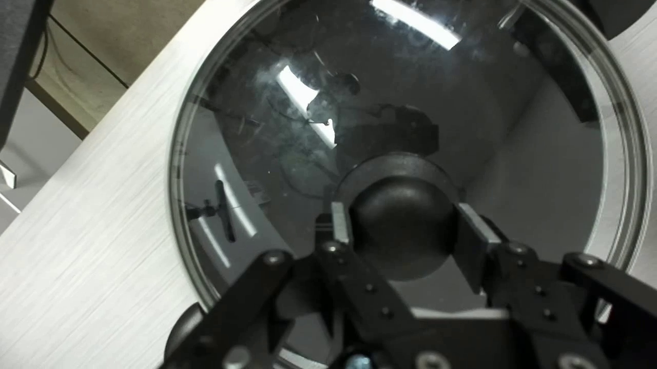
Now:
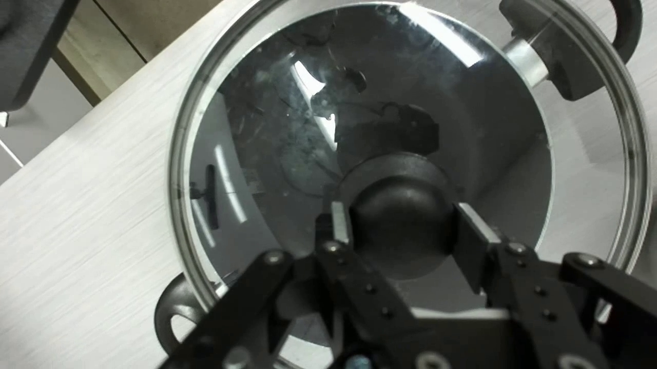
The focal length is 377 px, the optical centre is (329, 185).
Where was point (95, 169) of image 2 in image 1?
[90, 209]
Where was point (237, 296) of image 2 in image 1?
on the gripper
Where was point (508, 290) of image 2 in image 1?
on the gripper
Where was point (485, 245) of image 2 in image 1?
on the gripper
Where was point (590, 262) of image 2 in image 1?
on the gripper
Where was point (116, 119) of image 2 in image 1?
[105, 153]
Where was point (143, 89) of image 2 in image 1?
[128, 117]
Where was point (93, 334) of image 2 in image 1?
out of view
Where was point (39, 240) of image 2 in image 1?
[42, 295]
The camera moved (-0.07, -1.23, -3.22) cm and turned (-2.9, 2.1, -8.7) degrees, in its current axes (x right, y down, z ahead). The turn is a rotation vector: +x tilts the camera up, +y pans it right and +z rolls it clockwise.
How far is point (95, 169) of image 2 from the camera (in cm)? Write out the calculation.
In image 1: (90, 209)
Lens distortion: small
With the camera's turn undone = (90, 209) rotated by (2.9, -2.1, 8.7) degrees = (71, 152)
Parallax in x = 71 - 95 = -24 px
Pixels from centre = 71 - 329 = -258 px
Depth = (focal length * move right - pixels from centre * move ahead) / parallax = (377 * (-0.07) - (-258) * (-3.22)) / (-24) = (-26.39 - 830.76) / (-24) = -857.15 / (-24) = 35.7 cm
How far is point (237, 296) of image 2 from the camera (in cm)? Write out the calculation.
In image 1: it moves with the camera, so can't triangulate
Depth by eye: about 10.0 cm
